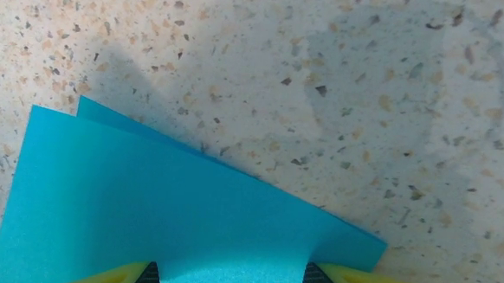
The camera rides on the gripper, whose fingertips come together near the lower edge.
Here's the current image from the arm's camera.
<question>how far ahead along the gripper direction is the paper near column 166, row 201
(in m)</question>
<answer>0.012 meters</answer>
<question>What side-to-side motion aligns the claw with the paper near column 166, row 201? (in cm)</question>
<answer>1.9 centimeters left</answer>
